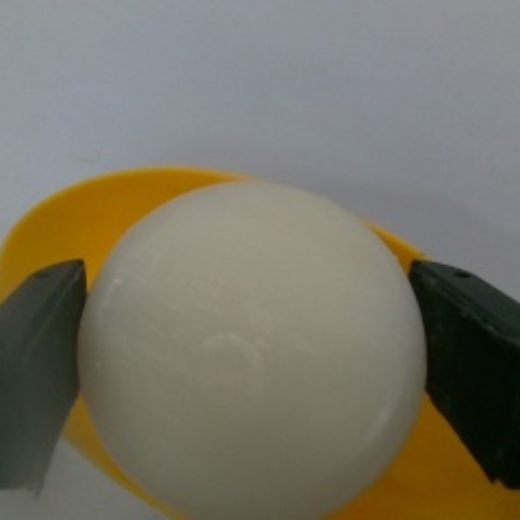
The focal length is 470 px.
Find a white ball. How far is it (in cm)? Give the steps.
Position in the image: (252, 347)
Endpoints: (81, 351), (423, 351)
Apparent size = 423 - 81 = 342 px
Physical size: about 6.1 cm
Depth = focal length * physical size / apparent size = 470 * 6.1 / 342 = 8.4 cm
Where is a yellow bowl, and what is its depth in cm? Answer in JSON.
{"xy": [434, 486], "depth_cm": 9.5}
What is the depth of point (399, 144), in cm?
17.5
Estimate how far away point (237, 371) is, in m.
0.077
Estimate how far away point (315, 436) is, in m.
0.075
